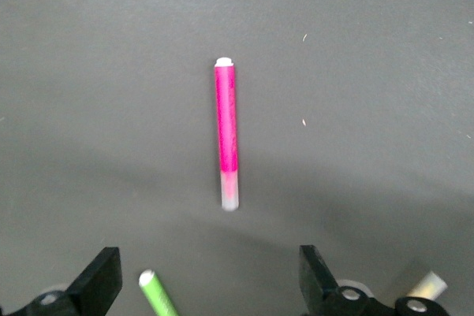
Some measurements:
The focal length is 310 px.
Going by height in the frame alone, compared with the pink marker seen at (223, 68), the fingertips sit lower.
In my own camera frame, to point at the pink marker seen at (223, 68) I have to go up.
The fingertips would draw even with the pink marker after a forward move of 10cm.
